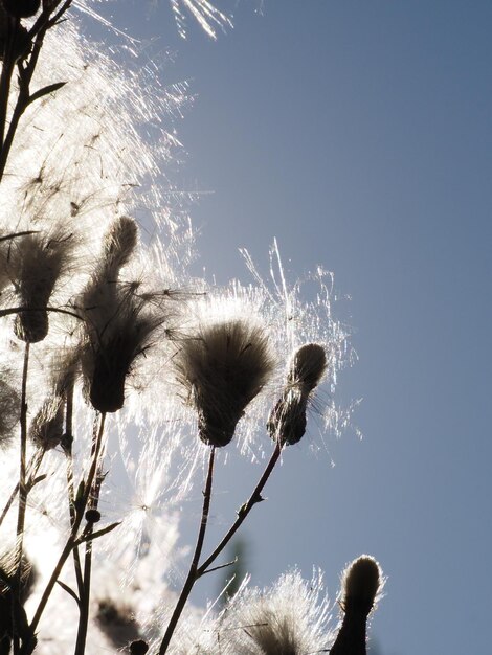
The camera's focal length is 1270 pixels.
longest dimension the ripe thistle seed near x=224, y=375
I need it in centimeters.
Roughly 2.7 centimeters.
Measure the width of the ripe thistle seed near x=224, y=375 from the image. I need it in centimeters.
1.9 centimeters wide.
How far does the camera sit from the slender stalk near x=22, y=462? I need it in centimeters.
Roughly 24.3 centimeters.
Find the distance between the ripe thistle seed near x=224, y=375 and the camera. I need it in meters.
It's about 0.264 meters away.
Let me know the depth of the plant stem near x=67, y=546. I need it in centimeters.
Its depth is about 23.3 centimeters.
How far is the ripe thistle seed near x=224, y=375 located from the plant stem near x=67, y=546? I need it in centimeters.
Close to 5.1 centimeters.
